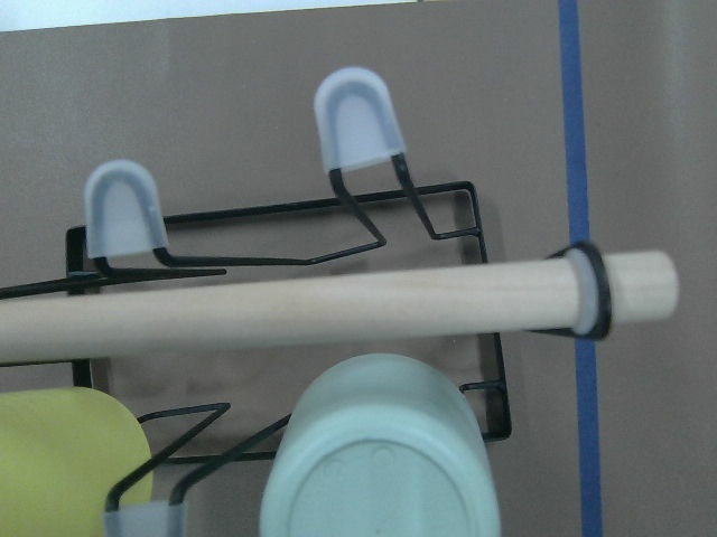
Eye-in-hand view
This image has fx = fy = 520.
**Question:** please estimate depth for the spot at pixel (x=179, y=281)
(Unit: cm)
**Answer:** 29.5 centimetres or so.

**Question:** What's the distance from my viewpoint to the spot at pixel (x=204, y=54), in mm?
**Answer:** 311 millimetres or so.

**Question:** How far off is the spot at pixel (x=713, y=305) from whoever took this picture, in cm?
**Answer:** 26.6 centimetres from the camera.

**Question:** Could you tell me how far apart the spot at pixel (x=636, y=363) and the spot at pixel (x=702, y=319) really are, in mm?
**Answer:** 40 millimetres or so.

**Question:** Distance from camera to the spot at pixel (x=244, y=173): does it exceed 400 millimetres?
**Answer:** no

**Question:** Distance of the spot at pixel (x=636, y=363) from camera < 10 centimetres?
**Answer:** no

